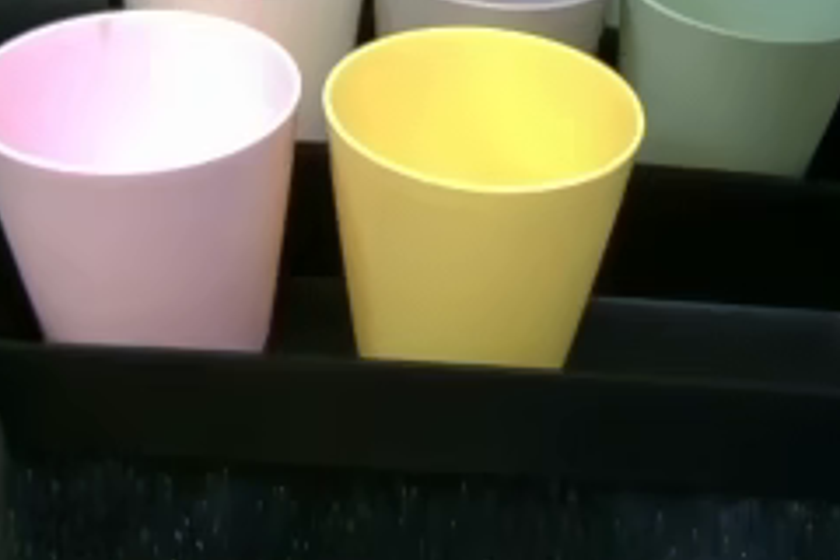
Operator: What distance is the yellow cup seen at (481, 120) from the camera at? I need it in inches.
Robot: 12.6 in
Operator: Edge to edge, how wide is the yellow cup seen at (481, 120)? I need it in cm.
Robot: 6.8 cm
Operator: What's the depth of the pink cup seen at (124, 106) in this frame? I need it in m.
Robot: 0.299 m
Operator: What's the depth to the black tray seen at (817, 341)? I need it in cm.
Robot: 35.1 cm
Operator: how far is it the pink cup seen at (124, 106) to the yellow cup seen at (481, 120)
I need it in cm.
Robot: 9.7 cm
